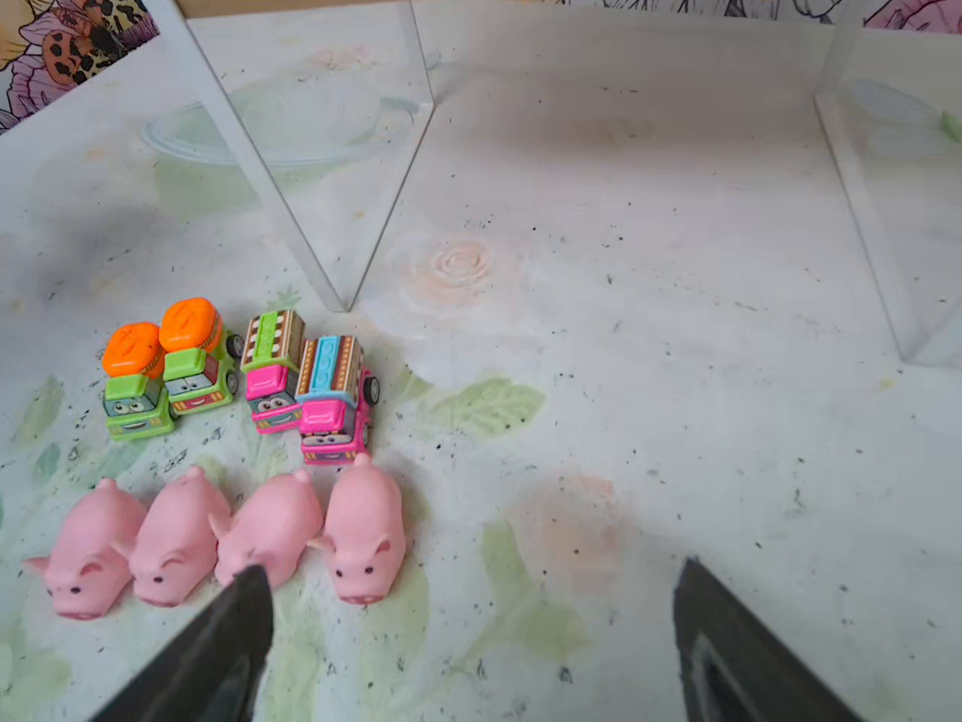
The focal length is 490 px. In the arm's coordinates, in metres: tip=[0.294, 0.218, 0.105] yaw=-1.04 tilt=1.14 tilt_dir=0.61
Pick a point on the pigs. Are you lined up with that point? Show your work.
Pigs: pixel (364, 531)
Going straight down, the gripper lands at: (515, 650)
Gap right in the image ≈ -0.052 m
Gap up in the image ≈ 0.033 m
Image right, in the arm's axes = (cos(yaw), sin(yaw)) = (cos(-1.04), sin(-1.04)) = (0.506, -0.862)
Image up, in the arm's axes = (-sin(yaw), cos(yaw)) = (0.862, 0.506)
Move = gap right · image right + gap up · image up = -0.052 · (0.506, -0.862) + 0.033 · (0.862, 0.506) = (0.002, 0.062) m
Target = tip + move = (0.294, 0.218) + (0.002, 0.062) = (0.296, 0.280) m
Length of the move = √(0.002² + 0.062²) = 0.062 m
Lined up (within 0.02 m)? 0.062 ≥ 0.02, so no
